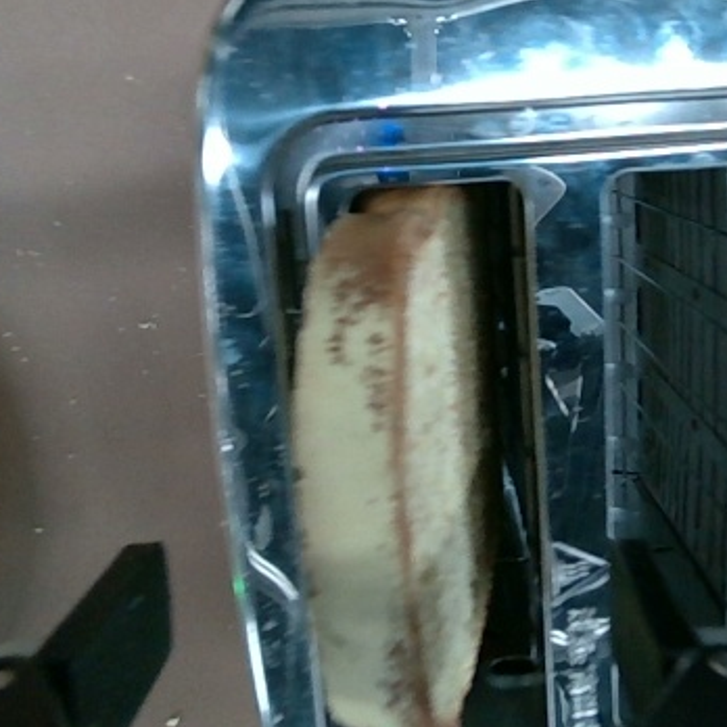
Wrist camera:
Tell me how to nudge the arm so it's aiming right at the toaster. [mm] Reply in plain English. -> Just 54 mm right and 97 mm up.
